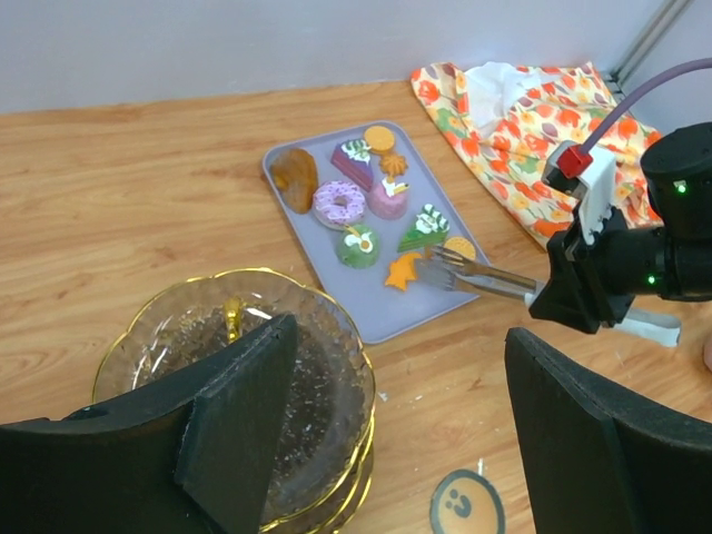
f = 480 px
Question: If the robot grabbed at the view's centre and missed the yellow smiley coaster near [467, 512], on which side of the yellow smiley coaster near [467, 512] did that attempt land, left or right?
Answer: Left

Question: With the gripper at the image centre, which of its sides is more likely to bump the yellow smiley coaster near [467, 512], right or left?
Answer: Right

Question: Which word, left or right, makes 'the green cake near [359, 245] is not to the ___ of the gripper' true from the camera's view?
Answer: Right

